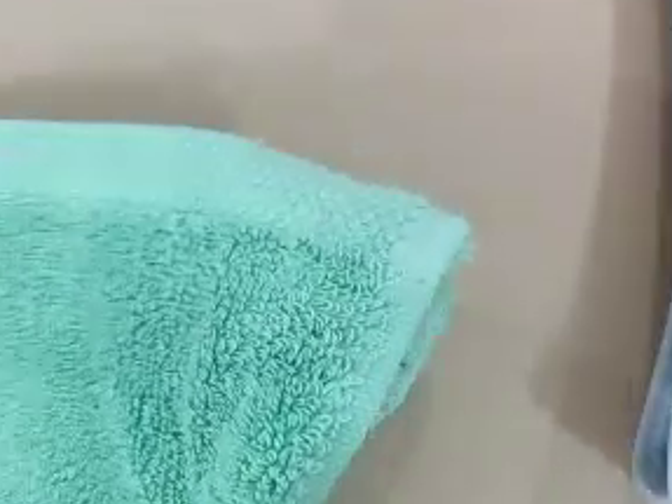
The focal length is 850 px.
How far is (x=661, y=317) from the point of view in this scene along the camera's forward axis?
0.22m

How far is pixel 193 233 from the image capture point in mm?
137

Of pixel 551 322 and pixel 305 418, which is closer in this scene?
pixel 305 418

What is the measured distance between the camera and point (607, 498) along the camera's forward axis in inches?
8.74

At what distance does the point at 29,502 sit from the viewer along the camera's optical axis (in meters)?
0.15

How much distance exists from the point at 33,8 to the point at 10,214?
6.4 centimetres

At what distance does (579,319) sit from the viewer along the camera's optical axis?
213mm

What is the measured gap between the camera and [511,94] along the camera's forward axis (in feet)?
0.66

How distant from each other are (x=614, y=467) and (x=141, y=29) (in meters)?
0.17

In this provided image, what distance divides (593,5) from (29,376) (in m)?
0.16

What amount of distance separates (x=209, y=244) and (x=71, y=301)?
0.03 meters

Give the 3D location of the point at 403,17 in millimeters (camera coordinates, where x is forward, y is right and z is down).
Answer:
(196, 17, -55)

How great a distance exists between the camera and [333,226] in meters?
0.13

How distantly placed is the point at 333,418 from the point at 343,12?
10.5 centimetres

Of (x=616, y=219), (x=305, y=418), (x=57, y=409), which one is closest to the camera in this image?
(x=305, y=418)

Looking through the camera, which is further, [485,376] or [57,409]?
[485,376]

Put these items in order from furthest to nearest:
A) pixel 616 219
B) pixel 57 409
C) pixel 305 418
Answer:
pixel 616 219 → pixel 57 409 → pixel 305 418

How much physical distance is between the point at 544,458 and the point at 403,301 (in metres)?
0.11

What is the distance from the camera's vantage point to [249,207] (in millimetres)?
135

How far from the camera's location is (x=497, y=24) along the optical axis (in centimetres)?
19.9

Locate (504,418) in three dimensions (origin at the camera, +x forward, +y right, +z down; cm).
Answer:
(21.4, 4.4, 4.2)

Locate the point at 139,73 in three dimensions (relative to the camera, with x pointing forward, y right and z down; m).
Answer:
(0.189, -0.044, -0.042)

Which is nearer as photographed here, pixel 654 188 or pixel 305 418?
pixel 305 418
